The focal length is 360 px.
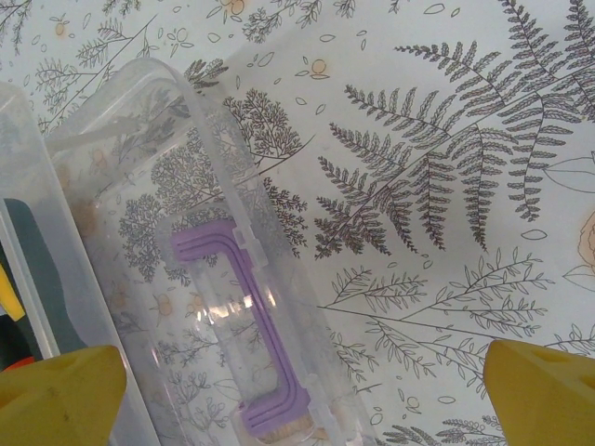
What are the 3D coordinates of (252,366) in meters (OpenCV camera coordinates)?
(-0.029, 0.089, 0.223)

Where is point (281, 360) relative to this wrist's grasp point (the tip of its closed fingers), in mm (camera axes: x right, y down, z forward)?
(-12, 46, 121)

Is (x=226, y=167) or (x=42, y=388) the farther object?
(x=226, y=167)

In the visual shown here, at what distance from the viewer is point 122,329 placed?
0.871 ft

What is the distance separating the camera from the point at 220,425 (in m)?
0.238

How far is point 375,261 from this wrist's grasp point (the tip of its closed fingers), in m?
0.101

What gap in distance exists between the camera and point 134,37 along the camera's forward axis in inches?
9.28

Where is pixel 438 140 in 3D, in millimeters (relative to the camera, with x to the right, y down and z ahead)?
(64, -38, 168)

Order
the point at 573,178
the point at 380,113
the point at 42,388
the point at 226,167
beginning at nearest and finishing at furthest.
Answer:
the point at 42,388, the point at 573,178, the point at 380,113, the point at 226,167

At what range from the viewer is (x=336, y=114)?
18.6 centimetres

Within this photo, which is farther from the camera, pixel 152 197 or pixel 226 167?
pixel 152 197

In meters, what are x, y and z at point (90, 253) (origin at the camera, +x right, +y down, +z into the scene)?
(-0.158, 0.023, 0.271)

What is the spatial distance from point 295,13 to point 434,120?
0.305ft

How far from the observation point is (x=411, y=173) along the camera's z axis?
174 mm

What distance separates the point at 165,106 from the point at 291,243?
12.2cm

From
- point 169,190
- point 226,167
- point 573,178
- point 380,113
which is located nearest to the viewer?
point 573,178

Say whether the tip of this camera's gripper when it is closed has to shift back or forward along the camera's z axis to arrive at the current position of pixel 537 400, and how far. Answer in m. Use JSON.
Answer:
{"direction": "back", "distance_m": 0.018}

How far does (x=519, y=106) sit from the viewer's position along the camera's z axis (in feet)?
0.502

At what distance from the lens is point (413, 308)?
0.180 meters

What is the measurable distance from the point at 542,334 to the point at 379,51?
14.9 centimetres

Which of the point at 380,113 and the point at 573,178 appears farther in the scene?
the point at 380,113

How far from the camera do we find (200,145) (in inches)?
8.75

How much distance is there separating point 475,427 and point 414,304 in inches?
2.57

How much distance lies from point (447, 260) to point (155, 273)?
0.611 feet

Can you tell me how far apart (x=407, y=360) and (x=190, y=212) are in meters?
0.154

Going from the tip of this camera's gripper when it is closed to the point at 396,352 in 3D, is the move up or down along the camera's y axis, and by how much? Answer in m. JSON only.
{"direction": "down", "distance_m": 0.031}

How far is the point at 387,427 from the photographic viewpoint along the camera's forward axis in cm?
19.2
